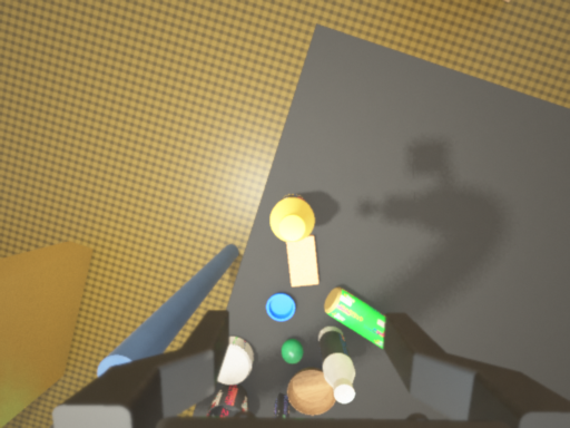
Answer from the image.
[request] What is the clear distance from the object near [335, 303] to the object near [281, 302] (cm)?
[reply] 5.7
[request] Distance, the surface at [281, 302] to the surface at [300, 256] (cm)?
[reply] 10.6
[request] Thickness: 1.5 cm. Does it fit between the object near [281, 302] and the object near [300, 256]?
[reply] yes
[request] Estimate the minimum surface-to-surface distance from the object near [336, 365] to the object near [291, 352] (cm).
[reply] 3.3
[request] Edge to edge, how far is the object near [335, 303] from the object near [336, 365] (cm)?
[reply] 2.6
